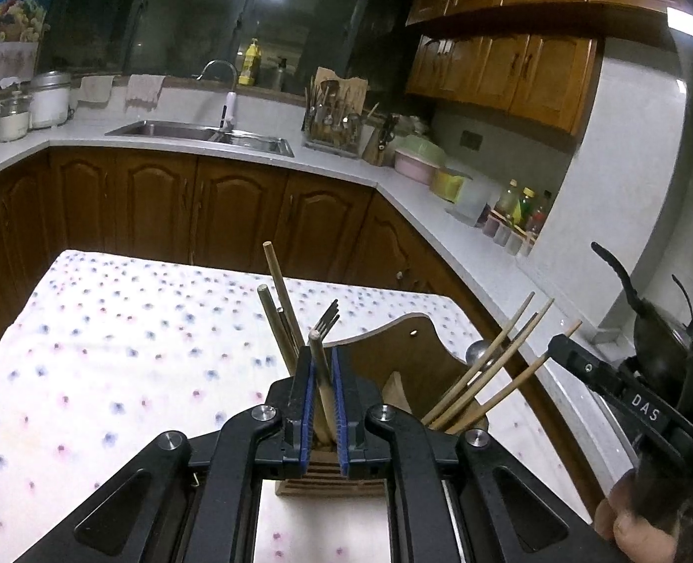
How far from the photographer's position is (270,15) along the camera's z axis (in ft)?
3.925

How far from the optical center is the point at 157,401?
0.843 ft

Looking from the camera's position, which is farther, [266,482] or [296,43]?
[296,43]

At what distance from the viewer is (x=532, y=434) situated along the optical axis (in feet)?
1.203

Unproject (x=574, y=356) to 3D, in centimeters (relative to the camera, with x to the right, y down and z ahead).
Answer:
(15.3, 5.0, 15.7)

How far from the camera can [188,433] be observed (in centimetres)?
24.5

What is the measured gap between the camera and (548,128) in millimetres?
752

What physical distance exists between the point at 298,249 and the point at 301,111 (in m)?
0.769

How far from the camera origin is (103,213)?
0.941 meters

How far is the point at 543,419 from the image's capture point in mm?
420

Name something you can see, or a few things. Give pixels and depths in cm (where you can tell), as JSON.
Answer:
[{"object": "flowered tablecloth", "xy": [112, 348], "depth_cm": 27.8}, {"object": "wooden utensil holder", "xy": [415, 348], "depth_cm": 22.2}, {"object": "sink", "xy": [202, 133], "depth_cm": 122.3}, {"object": "dark wok handle", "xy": [618, 269]}, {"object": "wooden chopstick", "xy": [320, 378]}, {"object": "L-shaped white counter", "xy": [345, 170], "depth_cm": 121.5}]

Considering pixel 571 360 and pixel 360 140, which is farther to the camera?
pixel 360 140

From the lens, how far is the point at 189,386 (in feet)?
0.946

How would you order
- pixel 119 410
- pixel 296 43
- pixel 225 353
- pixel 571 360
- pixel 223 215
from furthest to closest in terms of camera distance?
pixel 296 43 → pixel 223 215 → pixel 225 353 → pixel 119 410 → pixel 571 360

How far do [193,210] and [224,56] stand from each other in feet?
3.273

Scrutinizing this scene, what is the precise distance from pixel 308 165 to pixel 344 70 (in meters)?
0.865

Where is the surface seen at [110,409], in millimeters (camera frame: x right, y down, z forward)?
(-235, 132, 222)

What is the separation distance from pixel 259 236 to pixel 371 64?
1268 mm
